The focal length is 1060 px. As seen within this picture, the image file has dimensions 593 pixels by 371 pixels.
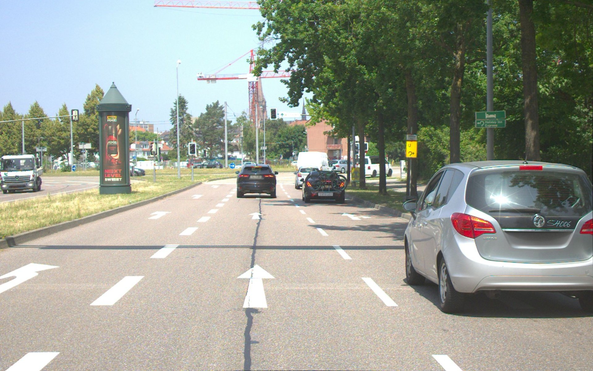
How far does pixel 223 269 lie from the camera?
1536cm

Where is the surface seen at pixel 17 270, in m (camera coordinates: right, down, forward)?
(-3.97, 1.26, 15.16)

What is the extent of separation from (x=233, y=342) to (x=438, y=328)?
2.05m

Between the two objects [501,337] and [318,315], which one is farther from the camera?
[318,315]

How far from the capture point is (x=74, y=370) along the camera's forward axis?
783cm

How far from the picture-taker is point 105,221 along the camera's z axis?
28.2 metres

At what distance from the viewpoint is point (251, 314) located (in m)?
10.8

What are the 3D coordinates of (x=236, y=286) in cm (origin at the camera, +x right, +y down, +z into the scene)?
(-73, 130, 1328)

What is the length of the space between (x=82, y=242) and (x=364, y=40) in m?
20.9

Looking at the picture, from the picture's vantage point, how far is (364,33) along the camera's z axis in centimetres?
3944

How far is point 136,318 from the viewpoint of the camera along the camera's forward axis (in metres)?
10.5

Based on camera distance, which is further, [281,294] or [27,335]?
[281,294]

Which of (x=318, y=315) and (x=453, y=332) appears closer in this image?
(x=453, y=332)

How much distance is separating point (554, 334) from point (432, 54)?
72.6ft

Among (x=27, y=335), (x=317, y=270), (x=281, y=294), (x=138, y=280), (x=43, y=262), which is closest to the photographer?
(x=27, y=335)

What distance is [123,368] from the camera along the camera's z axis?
794 cm

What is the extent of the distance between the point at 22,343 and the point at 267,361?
2291mm

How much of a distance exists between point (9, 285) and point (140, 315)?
3397mm

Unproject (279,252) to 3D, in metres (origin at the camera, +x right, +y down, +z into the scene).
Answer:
(-0.26, 1.24, 18.56)

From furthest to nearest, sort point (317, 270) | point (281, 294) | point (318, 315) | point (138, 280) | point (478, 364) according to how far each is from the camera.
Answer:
1. point (317, 270)
2. point (138, 280)
3. point (281, 294)
4. point (318, 315)
5. point (478, 364)

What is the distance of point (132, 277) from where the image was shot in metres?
14.3

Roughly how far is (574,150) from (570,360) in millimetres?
32563

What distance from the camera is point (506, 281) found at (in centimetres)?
978
